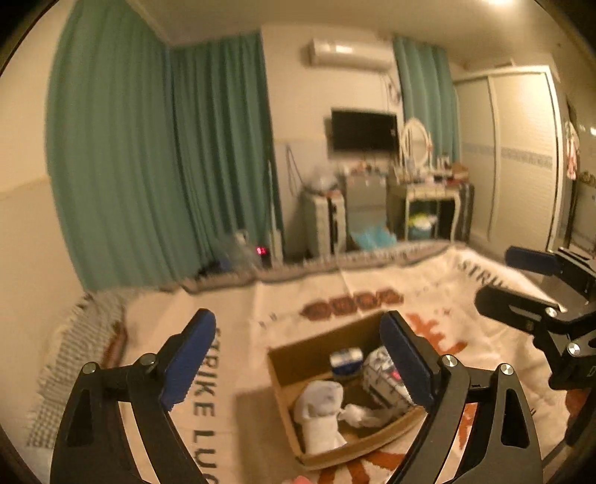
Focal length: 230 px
est. distance the spot at x=270, y=83 to the spot at x=362, y=201 (m) = 1.43
measured depth of the spot at x=232, y=165 (m) = 2.03
distance camera to the spot at x=402, y=195 (m) = 1.95
the spot at x=362, y=201 distance from viewpoint (m) = 1.89
depth to the spot at x=442, y=131 (m) = 2.01
dist the spot at x=290, y=88 to the spot at x=368, y=182 (m) = 1.17
